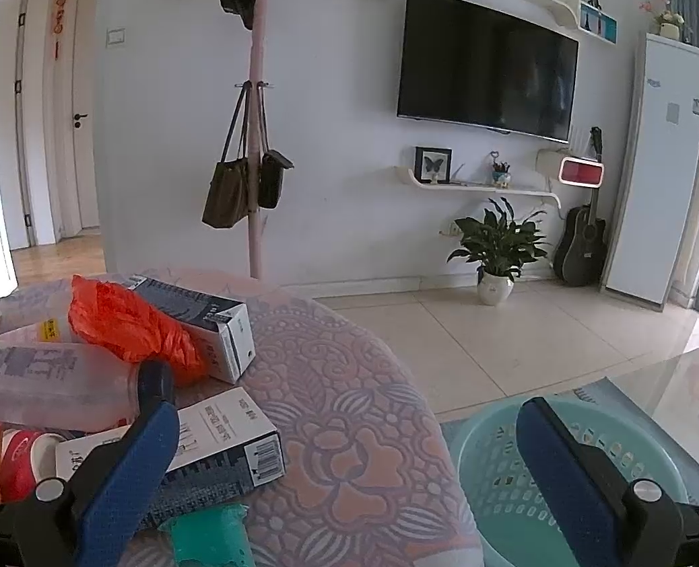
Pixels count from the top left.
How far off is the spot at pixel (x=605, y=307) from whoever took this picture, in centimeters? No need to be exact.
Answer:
213 centimeters
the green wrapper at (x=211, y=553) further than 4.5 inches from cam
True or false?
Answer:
true
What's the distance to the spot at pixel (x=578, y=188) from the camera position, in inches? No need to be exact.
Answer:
86 inches
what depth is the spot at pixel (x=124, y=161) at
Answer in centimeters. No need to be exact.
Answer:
150 centimeters
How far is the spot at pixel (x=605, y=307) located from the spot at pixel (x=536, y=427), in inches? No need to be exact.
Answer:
99 inches
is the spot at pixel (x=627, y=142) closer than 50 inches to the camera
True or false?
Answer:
false
